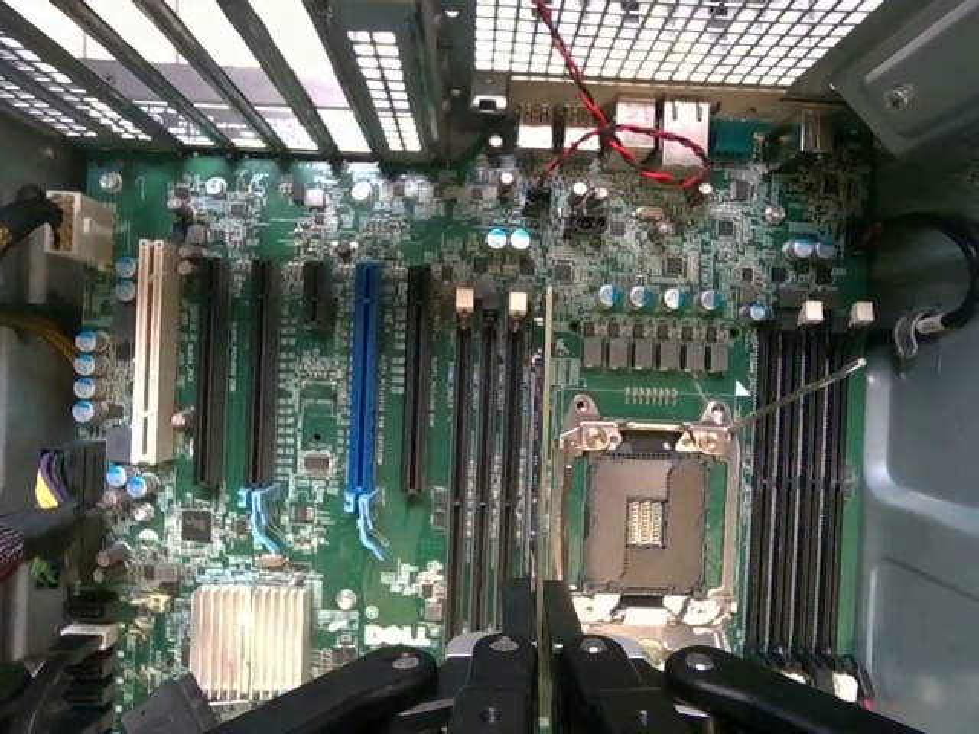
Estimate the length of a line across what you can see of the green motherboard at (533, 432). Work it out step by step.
Real size ~ 31.7 cm
Edge pixels: (88, 437), (860, 429)
Apparent size = sqrt((860 - 88)**2 + (437 - 429)**2) = 772 px
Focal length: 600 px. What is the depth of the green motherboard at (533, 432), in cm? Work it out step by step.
Distance = focal length * real size / apparent size = 600 * 31.7 / 772 = 24.6 cm
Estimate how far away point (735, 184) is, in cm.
24.8
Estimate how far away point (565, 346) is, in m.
0.247
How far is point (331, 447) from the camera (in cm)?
24.4
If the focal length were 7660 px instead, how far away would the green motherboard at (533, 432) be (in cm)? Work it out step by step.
Distance = focal length * real size / apparent size = 7660 * 31.7 / 772 = 314.5 cm
